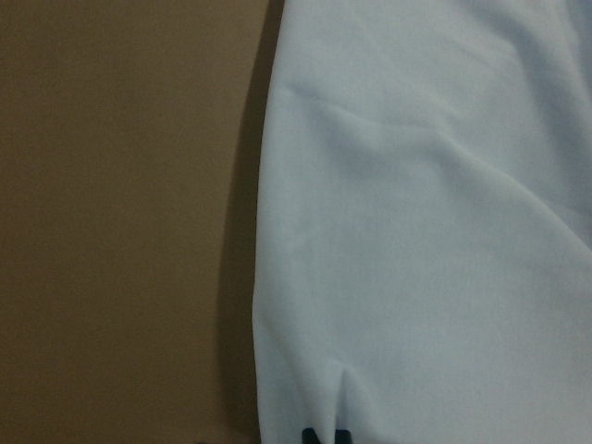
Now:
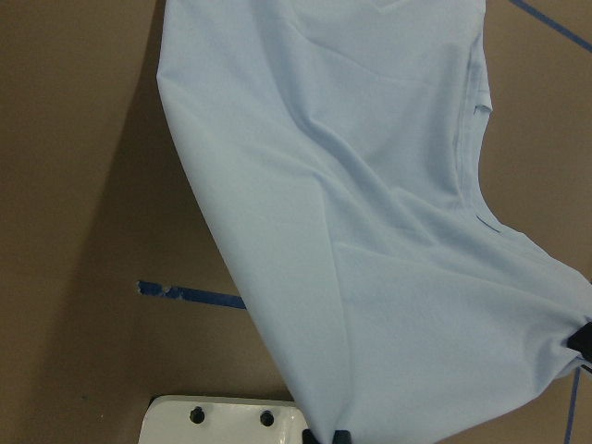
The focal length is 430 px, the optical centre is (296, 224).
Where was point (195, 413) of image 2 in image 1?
out of view
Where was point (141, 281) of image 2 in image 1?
[201, 441]
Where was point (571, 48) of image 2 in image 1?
out of view
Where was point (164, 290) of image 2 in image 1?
out of view
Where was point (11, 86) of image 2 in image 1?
out of view
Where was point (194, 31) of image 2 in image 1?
out of view
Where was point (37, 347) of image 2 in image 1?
out of view
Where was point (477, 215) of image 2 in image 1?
out of view
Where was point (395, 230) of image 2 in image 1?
out of view
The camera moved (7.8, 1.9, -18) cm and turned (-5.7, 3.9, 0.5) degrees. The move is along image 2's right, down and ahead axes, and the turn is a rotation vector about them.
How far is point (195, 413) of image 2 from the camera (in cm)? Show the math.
In image 1: out of view, so can't triangulate
Depth by eye ≈ 34.9 cm
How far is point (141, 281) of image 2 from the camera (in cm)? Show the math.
In image 1: (201, 441)
Lens distortion: small
Corrected for the turn = (201, 441) rotated by (5.7, -3.9, -0.5) degrees = (176, 394)
Parallax in y = 394 − 281 = 113 px
Pixels from centre = 394 − 224 = 170 px
Depth = (focal length × move down − pixels from centre × move ahead) ÷ parallax = (430 × 1.9 − 170 × (-18)) ÷ 113 = (817 − (-3060)) ÷ 113 = 3877 ÷ 113 = 34.3 cm
